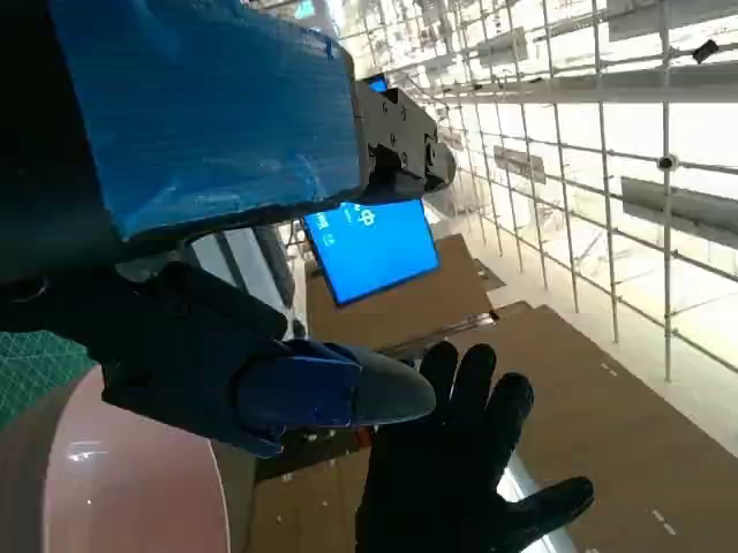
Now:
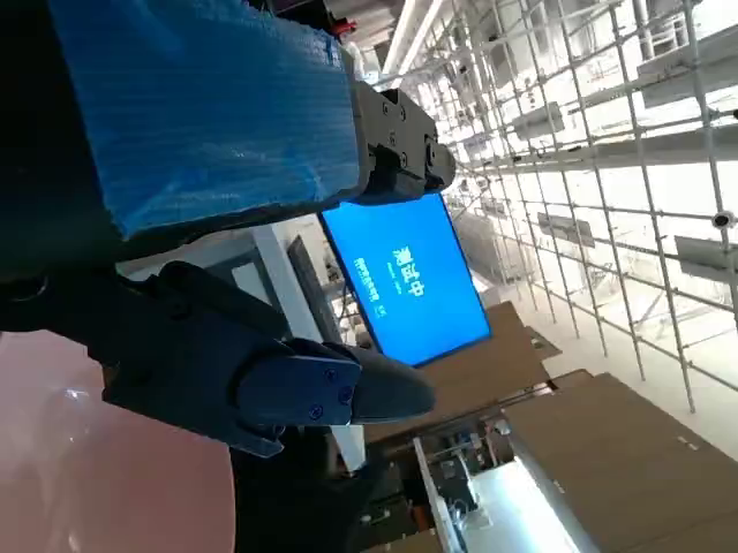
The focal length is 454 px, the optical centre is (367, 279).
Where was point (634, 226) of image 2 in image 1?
[585, 164]
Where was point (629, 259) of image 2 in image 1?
[576, 197]
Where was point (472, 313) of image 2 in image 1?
[421, 247]
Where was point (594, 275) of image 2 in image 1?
[542, 212]
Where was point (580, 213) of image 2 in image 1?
[535, 148]
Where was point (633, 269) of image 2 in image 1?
[579, 206]
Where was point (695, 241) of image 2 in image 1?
[640, 182]
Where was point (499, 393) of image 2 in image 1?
[445, 322]
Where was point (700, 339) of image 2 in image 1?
[632, 276]
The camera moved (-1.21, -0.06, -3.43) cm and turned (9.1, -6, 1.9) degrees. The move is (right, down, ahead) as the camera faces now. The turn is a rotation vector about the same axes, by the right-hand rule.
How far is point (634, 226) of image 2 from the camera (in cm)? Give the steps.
In image 1: (585, 164)
Lens distortion: small
Without the rotation = (585, 164) rotated by (-9.1, 6, -1.9) degrees = (636, 226)
Shift in x = 636 - 634 = 2 px, too small to triangulate
Estimated depth: about 380.7 cm
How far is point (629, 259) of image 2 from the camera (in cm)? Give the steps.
In image 1: (576, 197)
Lens distortion: small
Without the rotation = (576, 197) rotated by (-9.1, 6, -1.9) degrees = (631, 260)
Shift in x = 631 - 629 = 2 px, too small to triangulate
Estimated depth: about 400.4 cm
